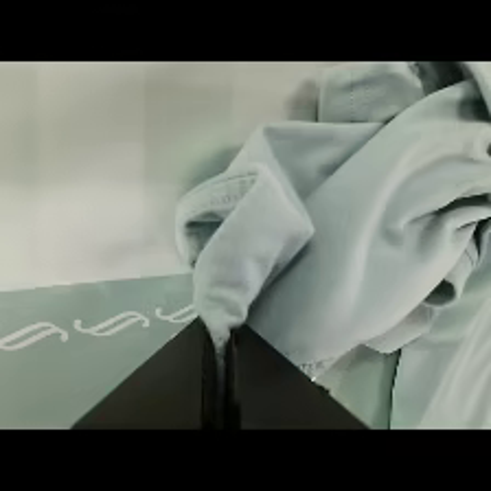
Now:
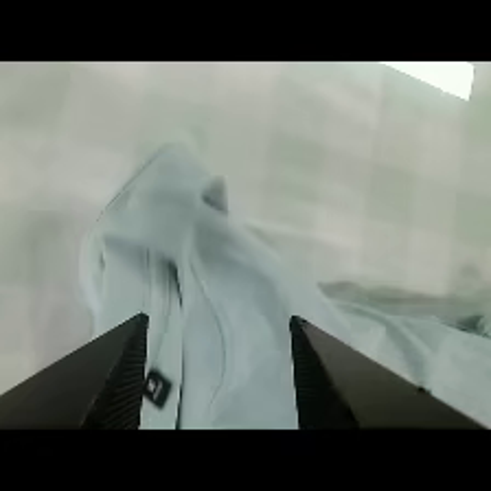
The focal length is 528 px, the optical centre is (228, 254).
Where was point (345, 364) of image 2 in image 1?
on the gripper
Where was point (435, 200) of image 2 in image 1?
out of view
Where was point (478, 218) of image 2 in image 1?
out of view
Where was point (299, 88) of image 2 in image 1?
out of view
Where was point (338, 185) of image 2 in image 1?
out of view
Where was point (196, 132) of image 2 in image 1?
out of view
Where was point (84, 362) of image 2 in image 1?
on the gripper
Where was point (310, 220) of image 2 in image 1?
out of view
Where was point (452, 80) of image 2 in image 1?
out of view
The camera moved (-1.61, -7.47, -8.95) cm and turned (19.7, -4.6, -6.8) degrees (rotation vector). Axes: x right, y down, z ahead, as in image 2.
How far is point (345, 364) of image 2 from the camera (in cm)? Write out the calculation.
Same point in image 1: it moves with the camera, so can't triangulate
Depth by eye ≈ 9.1 cm
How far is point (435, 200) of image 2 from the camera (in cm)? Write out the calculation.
Same point in image 1: out of view, so can't triangulate
Depth by eye ≈ 36.5 cm
